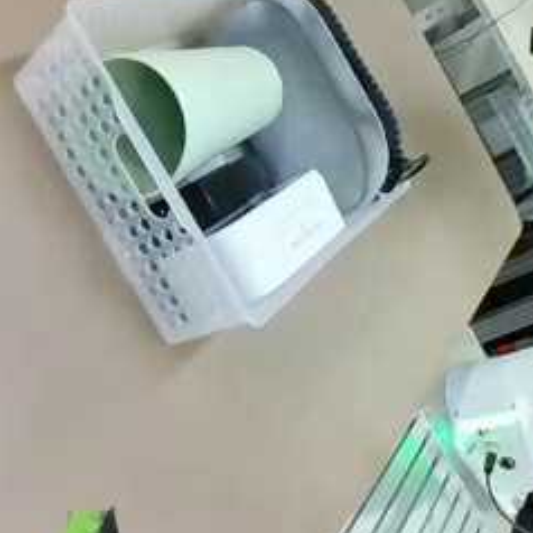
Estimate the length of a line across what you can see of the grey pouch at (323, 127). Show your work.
Real size ≈ 17.9 cm
Edge pixels: (245, 3), (369, 200)
Size in the image = √((369 − 245)² + (200 − 3)²) = 233 px
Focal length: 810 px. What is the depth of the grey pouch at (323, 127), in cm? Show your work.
Depth = focal length × real size ÷ size in the image = 810 × 17.9 ÷ 233 = 62.2 cm
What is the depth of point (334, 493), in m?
0.570
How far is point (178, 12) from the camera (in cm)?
56.1
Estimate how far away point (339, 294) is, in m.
0.667
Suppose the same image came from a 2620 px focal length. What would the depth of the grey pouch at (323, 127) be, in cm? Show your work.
Depth = focal length × real size ÷ size in the image = 2620 × 17.9 ÷ 233 = 201.3 cm
